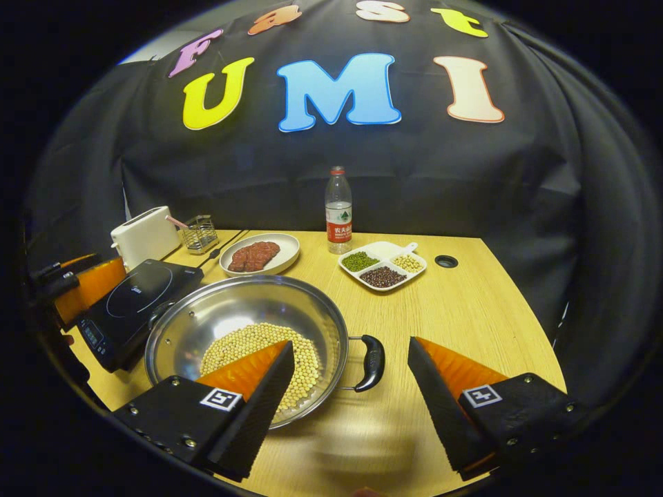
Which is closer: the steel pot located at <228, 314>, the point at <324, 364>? Of the steel pot located at <228, 314> and the point at <324, 364>, the camera is closer to the point at <324, 364>.
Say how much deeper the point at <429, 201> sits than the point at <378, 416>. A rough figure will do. Relative to the camera, the point at <429, 201> is deeper than the point at <378, 416> by 349 mm.
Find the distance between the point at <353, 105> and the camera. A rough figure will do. Looking through the camera, the point at <353, 105> is about 463 mm away.
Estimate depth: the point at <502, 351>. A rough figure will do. From the viewpoint of this photo, the point at <502, 351> is 216 mm away.
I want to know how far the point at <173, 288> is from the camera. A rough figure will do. Judging by eye, the point at <173, 288> is 347 mm from the camera.
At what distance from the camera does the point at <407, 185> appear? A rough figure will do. The z-distance from the camera to the point at <407, 185> is 525 mm.
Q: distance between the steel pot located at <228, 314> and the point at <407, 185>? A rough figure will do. The steel pot located at <228, 314> and the point at <407, 185> sit about 515 mm from each other.
